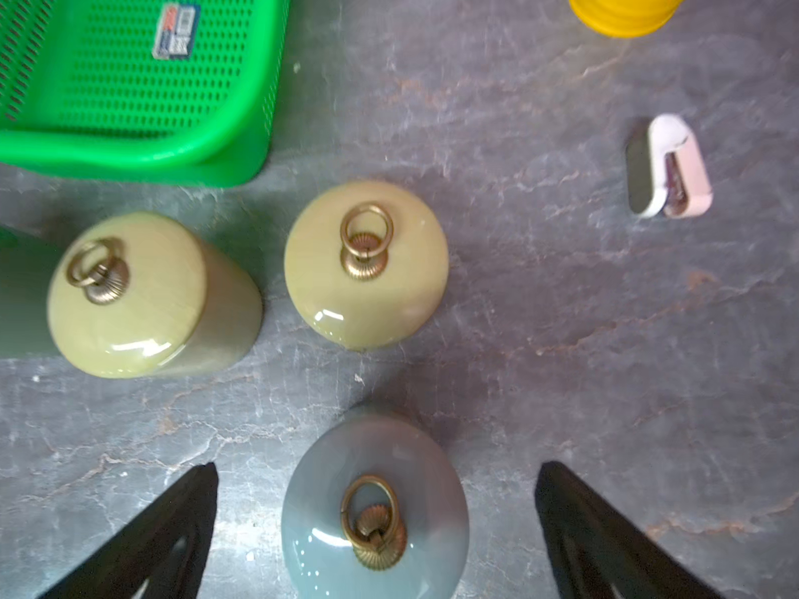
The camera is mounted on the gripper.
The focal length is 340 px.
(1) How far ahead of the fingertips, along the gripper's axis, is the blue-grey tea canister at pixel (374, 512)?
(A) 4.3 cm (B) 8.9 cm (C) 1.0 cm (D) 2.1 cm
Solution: (D) 2.1 cm
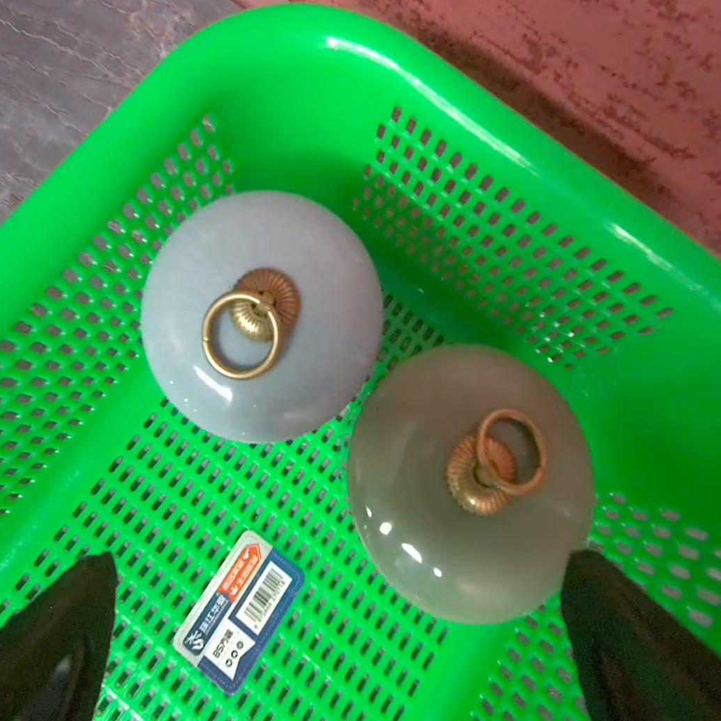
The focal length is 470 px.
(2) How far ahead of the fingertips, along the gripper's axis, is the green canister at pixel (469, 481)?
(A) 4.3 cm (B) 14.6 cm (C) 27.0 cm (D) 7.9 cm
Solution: (A) 4.3 cm
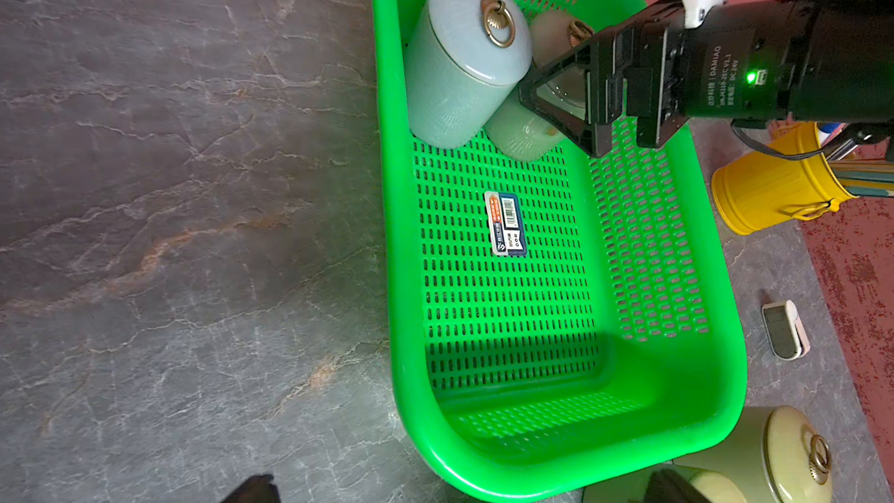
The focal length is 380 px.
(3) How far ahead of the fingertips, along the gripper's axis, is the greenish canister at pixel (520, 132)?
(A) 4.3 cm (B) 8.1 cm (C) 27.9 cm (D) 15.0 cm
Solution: (C) 27.9 cm
